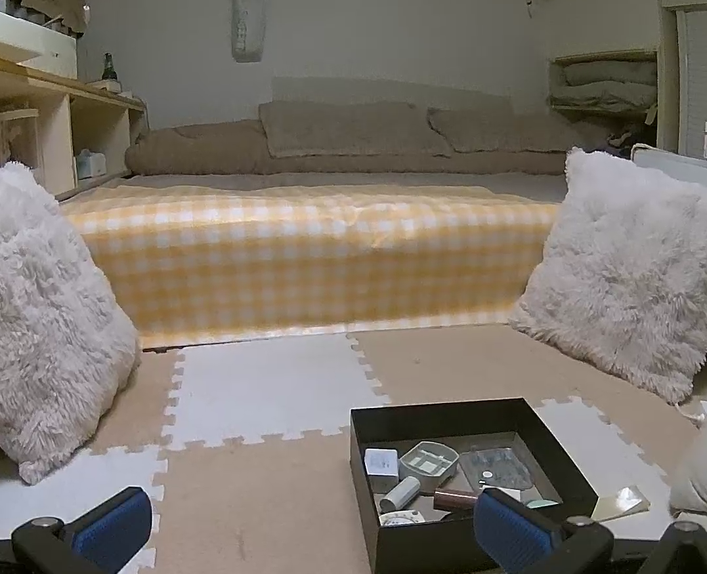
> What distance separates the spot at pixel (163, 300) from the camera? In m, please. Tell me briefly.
I'd say 0.755 m.
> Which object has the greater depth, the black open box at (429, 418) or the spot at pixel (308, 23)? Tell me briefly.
Farther: the spot at pixel (308, 23)
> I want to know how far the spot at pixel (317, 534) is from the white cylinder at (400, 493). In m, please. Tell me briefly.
It comes to 0.086 m.
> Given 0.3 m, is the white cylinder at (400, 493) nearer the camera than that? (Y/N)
N.
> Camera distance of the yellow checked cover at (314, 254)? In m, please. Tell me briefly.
The yellow checked cover at (314, 254) sits about 0.767 m away.
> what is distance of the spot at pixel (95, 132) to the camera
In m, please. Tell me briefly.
It's about 1.552 m away.
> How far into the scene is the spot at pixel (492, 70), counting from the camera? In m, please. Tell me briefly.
I'd say 2.222 m.
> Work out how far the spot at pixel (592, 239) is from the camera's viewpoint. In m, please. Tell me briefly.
Approximately 0.747 m.
